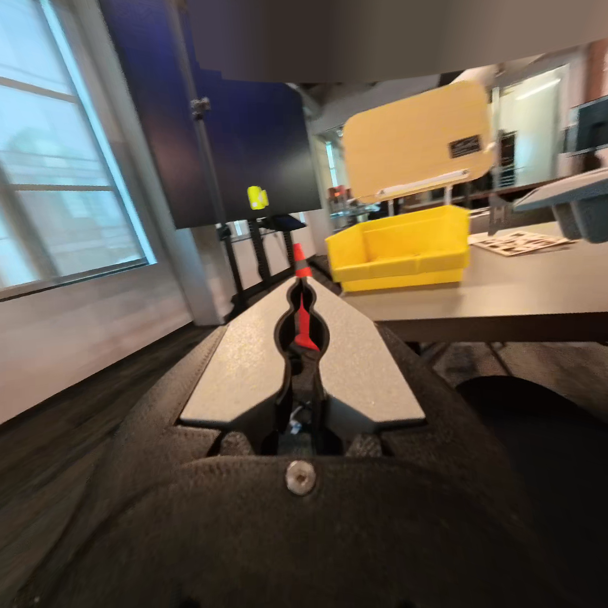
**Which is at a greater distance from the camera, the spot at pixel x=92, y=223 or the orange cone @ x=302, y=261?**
The more distant is the spot at pixel x=92, y=223.

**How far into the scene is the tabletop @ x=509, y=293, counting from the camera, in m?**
About 0.318 m.

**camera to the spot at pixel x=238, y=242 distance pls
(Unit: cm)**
About 345.9 cm from the camera.

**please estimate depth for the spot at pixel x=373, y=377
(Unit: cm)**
About 7.6 cm.

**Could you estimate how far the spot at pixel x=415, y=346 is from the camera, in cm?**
Roughly 51.8 cm from the viewpoint.

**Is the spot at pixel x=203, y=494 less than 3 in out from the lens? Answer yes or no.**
yes

